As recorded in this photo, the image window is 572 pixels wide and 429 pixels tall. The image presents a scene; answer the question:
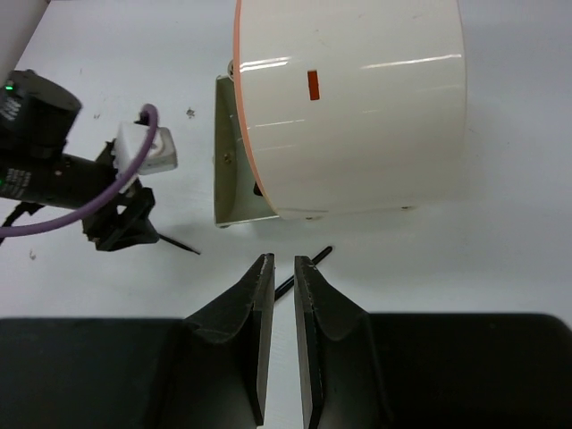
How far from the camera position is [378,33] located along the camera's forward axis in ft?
0.82

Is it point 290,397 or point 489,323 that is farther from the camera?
point 290,397

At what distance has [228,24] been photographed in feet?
2.12

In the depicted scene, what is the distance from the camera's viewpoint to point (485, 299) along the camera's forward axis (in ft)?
1.31

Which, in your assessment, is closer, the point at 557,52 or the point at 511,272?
the point at 511,272

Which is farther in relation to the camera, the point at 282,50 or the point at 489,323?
the point at 282,50

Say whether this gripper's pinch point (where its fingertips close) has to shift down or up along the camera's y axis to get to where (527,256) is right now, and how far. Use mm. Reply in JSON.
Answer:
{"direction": "down", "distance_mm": 29}

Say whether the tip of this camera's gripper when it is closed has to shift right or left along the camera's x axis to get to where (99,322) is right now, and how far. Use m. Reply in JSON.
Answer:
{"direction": "left", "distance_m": 0.018}

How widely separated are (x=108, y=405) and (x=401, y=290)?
434 mm

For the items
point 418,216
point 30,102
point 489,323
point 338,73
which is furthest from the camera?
point 418,216

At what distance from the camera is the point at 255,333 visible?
0.08 meters

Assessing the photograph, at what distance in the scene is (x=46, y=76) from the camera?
28.91 inches

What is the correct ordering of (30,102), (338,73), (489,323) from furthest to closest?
(30,102) > (338,73) > (489,323)

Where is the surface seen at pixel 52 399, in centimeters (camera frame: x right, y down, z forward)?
(-1.9, 1.6, 2.9)

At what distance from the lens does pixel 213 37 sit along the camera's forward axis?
64.4 cm

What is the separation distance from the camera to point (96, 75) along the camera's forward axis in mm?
693

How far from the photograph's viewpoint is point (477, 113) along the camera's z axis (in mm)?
472

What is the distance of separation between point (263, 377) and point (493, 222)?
41.6 centimetres

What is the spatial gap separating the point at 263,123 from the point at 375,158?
9.4 centimetres

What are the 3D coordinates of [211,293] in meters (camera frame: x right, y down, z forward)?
(-0.098, 0.110, 0.483)

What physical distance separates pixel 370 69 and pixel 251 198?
0.863 feet

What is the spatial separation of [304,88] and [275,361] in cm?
32.6

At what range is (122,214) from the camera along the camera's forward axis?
38.6 centimetres

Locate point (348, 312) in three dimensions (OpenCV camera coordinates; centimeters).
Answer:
(1.5, 2.4, 8.3)

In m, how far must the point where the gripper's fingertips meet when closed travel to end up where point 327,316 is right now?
0.07

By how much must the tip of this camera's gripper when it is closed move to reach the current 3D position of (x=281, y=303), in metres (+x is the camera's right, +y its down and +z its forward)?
(-0.002, 0.096, 0.306)

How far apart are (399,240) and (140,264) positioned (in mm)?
372
